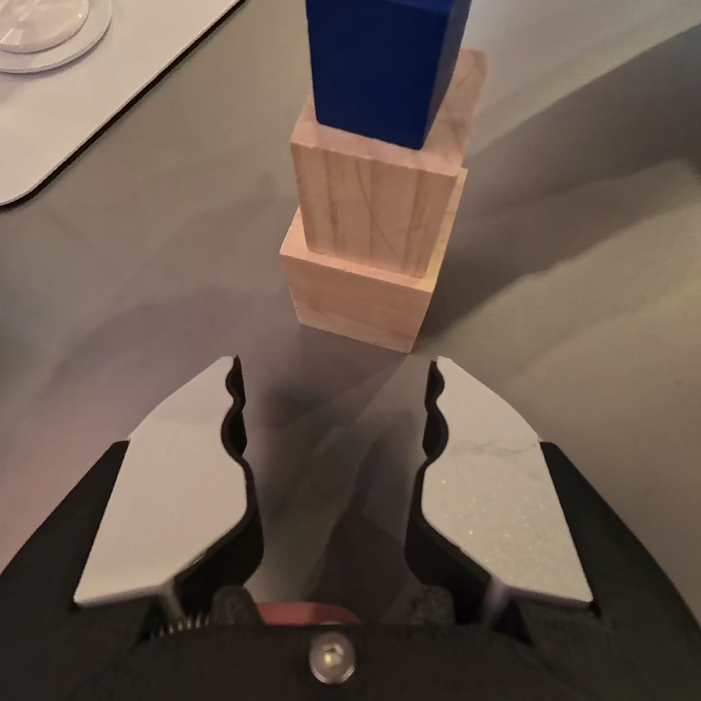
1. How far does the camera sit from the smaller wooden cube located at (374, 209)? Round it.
10 centimeters
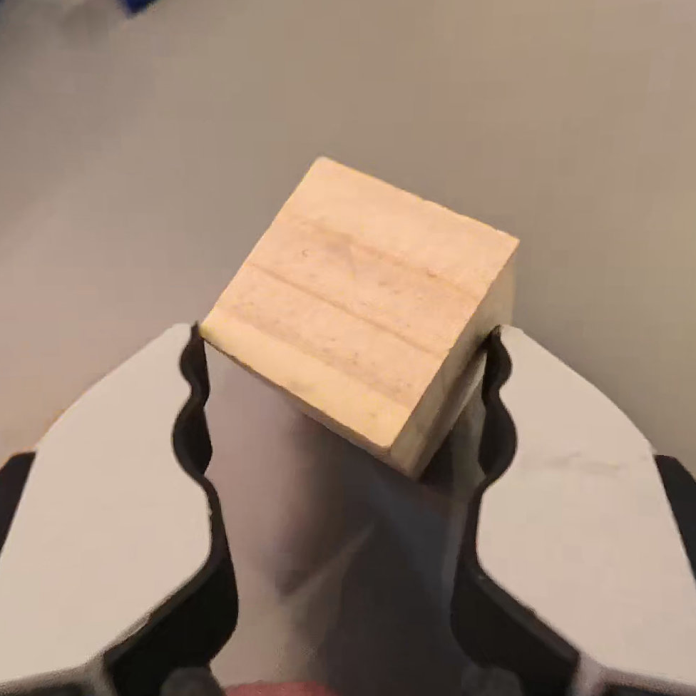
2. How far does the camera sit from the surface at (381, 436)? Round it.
11 centimeters
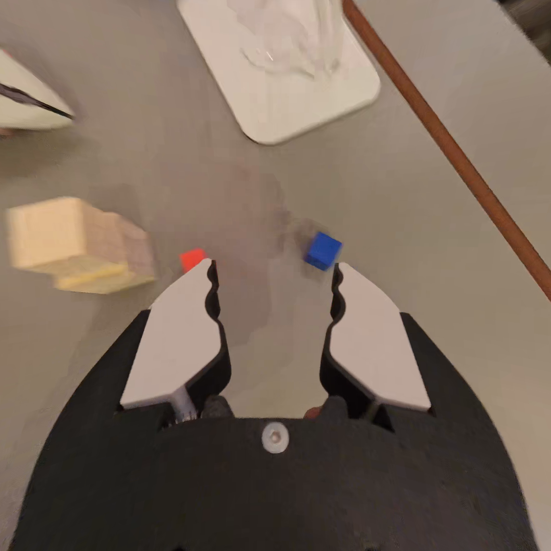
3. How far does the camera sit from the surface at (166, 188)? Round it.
24 centimeters
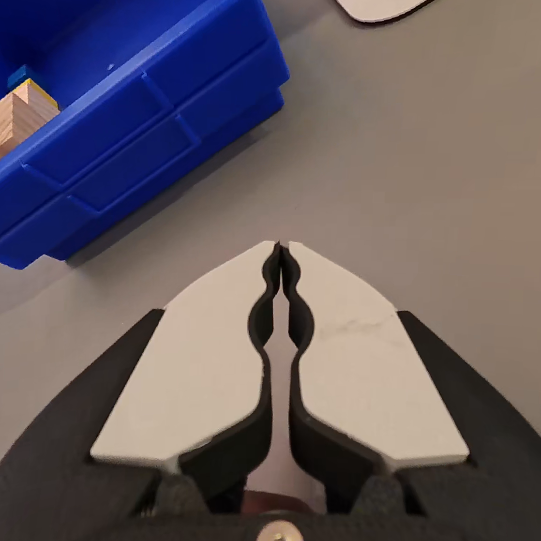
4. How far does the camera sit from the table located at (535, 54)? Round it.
19 centimeters
